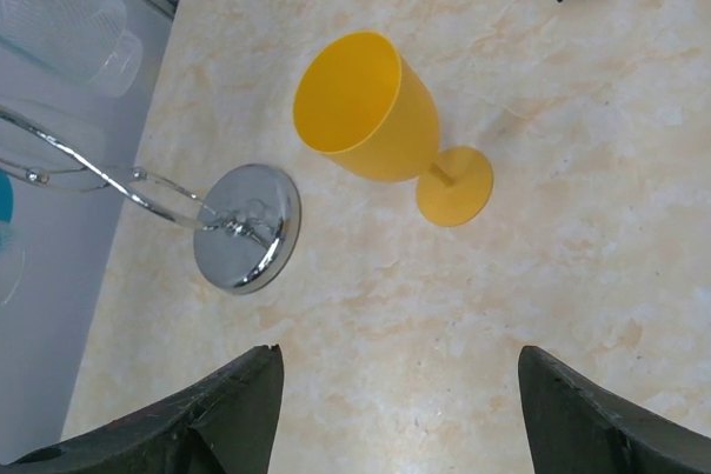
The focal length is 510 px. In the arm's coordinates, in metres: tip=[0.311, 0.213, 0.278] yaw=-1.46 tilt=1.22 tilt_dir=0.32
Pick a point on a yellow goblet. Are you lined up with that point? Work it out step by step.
Yellow goblet: at (363, 111)
Spot straight below the gripper: (577, 407)
Offset right in the image ≈ -0.105 m
Offset up in the image ≈ 0.203 m
Image right, in the arm's axes = (cos(yaw), sin(yaw)) = (cos(-1.46), sin(-1.46)) = (0.111, -0.994)
Image up, in the arm's axes = (-sin(yaw), cos(yaw)) = (0.994, 0.111)
Move = offset right × image right + offset up × image up = -0.105 × (0.111, -0.994) + 0.203 × (0.994, 0.111) = (0.190, 0.127) m
New position = tip + move = (0.311, 0.213) + (0.190, 0.127) = (0.501, 0.340) m
Distance to move = √(0.190² + 0.127²) = 0.229 m
Lined up (within 0.02 m)? 0.229 ≥ 0.02, so no
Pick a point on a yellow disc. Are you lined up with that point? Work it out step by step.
Yellow disc: at (449, 202)
Spot straight below the gripper: (577, 407)
Offset right in the image ≈ -0.092 m
Offset up in the image ≈ 0.178 m
Image right, in the arm's axes = (cos(yaw), sin(yaw)) = (cos(-1.46), sin(-1.46)) = (0.111, -0.994)
Image up, in the arm's axes = (-sin(yaw), cos(yaw)) = (0.994, 0.111)
Move = offset right × image right + offset up × image up = -0.092 × (0.111, -0.994) + 0.178 × (0.994, 0.111) = (0.167, 0.111) m
New position = tip + move = (0.311, 0.213) + (0.167, 0.111) = (0.478, 0.324) m
Distance to move = √(0.167² + 0.111²) = 0.201 m
Lined up (within 0.02 m)? 0.201 ≥ 0.02, so no
